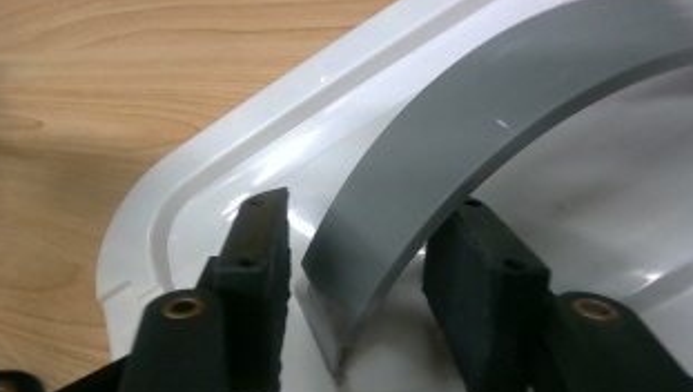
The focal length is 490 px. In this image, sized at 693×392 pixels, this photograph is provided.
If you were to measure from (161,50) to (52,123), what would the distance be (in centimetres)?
6.2

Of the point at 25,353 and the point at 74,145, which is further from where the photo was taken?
the point at 74,145

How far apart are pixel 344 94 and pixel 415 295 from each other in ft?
0.252

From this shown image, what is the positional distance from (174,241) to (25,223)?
0.088 meters

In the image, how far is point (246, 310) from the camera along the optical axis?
0.075m

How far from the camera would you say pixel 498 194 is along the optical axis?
0.123m

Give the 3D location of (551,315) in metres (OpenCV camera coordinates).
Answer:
(0.029, 0.017, 0.070)

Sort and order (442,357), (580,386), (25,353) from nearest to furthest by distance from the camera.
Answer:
(580,386) < (442,357) < (25,353)

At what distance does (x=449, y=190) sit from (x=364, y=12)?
4.82 inches

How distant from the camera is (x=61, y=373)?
5.77 inches

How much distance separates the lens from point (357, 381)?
10.0 centimetres

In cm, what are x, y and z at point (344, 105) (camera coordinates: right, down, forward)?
(-0.1, -2.8, 15.3)

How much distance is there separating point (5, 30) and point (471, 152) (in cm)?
32.0

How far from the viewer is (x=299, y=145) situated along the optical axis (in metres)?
0.150

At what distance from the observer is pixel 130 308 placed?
135mm

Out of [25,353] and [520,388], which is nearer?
[520,388]

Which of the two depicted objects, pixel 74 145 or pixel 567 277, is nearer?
pixel 567 277

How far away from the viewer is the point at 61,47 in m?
0.245

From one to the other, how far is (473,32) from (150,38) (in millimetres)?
147

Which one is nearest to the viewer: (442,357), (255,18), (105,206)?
(442,357)

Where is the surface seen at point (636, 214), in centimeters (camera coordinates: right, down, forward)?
(6.5, 0.4, 11.3)

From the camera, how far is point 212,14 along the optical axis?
0.690 ft

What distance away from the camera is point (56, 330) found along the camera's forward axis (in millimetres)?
155
